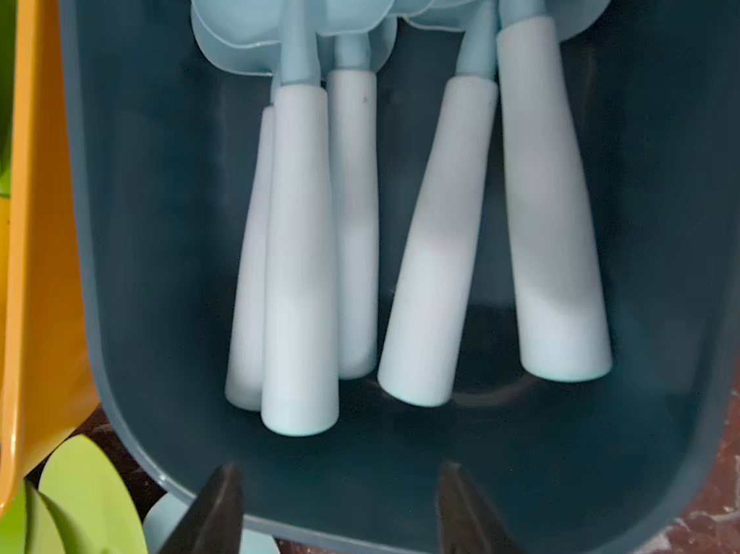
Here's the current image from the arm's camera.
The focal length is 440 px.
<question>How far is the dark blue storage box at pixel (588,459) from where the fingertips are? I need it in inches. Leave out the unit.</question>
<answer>3</answer>
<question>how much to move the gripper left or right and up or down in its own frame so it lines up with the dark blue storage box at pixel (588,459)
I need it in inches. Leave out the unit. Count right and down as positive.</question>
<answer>(3, 1)</answer>
